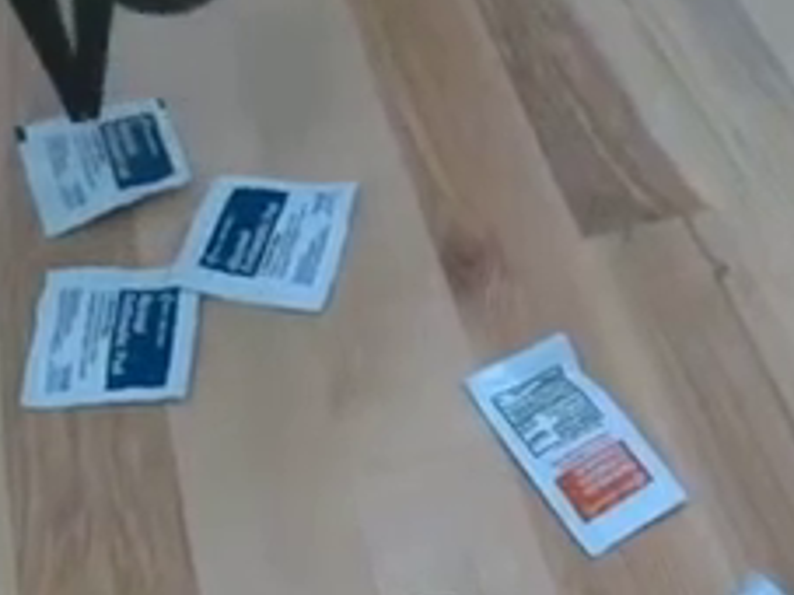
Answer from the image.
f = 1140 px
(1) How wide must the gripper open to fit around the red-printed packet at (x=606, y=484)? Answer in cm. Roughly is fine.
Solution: 3cm
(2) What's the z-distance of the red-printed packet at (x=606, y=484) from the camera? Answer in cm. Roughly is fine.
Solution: 30cm
